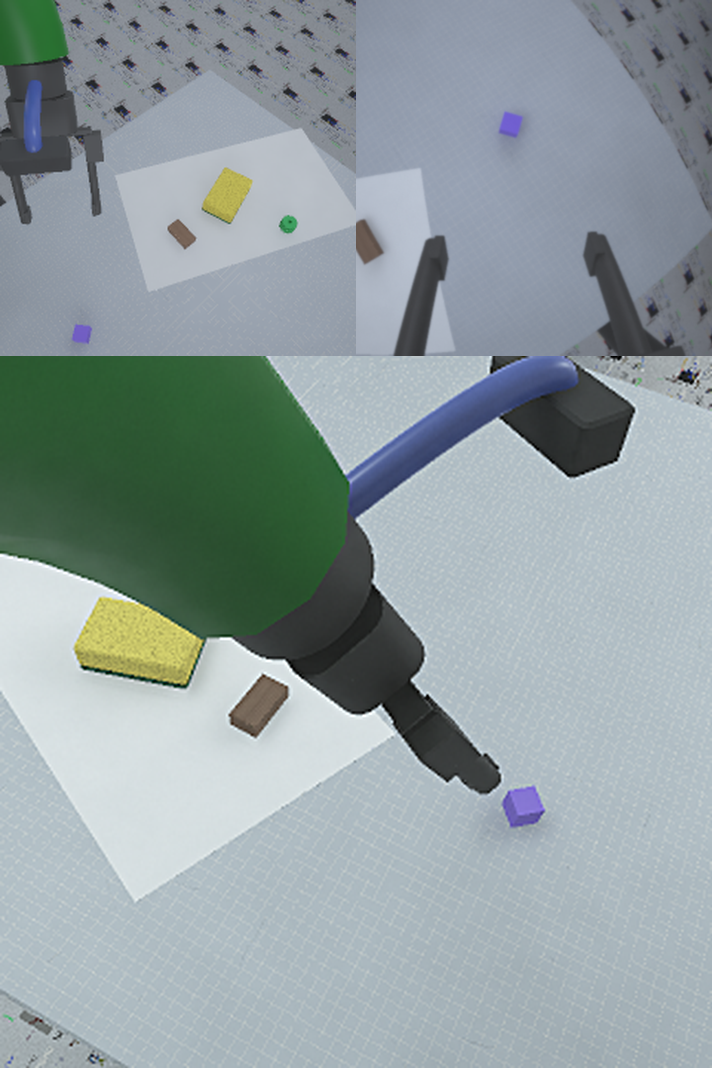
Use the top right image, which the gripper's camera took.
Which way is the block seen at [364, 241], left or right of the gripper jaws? Left, that's it.
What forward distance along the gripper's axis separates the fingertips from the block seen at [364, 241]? Estimated 133 millimeters.
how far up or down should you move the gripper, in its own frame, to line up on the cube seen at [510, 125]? Move 1 millimeter up.
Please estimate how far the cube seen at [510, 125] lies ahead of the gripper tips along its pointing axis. Looks like 211 millimeters.
